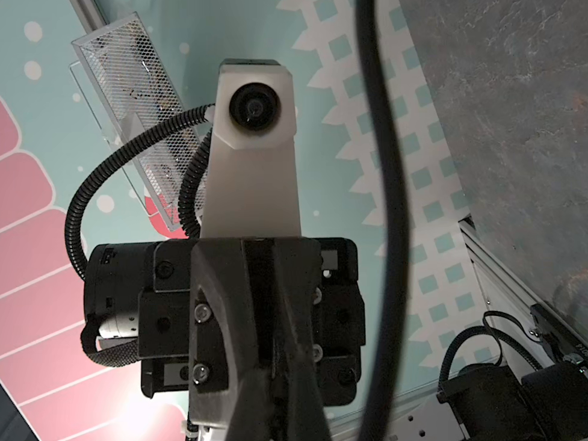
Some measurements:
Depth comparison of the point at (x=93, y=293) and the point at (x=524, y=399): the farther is the point at (x=524, y=399).
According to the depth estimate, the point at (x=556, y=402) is 0.43 m from the camera.
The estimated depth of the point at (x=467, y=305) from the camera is 0.78 m.
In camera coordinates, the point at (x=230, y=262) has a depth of 0.16 m.
